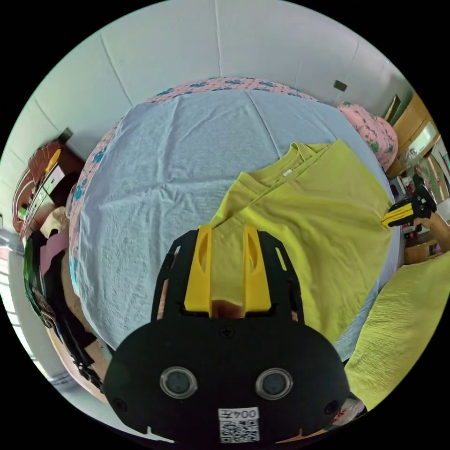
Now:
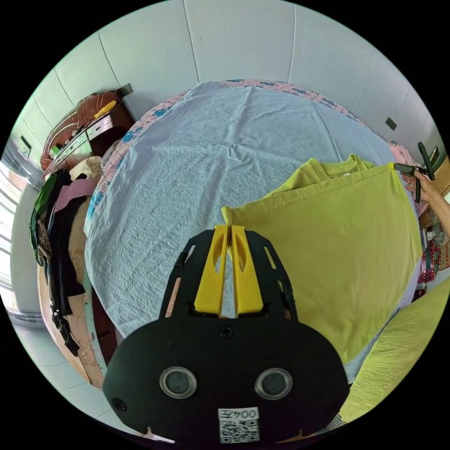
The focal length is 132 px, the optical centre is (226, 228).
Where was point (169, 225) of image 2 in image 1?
[134, 279]
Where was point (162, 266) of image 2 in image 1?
[142, 312]
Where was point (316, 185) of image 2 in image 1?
[252, 203]
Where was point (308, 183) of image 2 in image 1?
[242, 205]
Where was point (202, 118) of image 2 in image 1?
[134, 157]
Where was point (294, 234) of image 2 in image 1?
[234, 260]
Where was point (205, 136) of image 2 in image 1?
[138, 180]
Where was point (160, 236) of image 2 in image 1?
[131, 290]
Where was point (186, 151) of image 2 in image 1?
[126, 203]
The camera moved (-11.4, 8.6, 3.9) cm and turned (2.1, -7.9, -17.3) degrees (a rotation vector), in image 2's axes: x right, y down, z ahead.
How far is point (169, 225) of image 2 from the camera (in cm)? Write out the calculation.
In image 1: (134, 279)
Lens distortion: too large to triangulate
Estimated depth ≈ 29.4 cm
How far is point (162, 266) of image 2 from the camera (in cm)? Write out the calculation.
In image 1: (142, 312)
Lens distortion: too large to triangulate
Estimated depth ≈ 26.8 cm
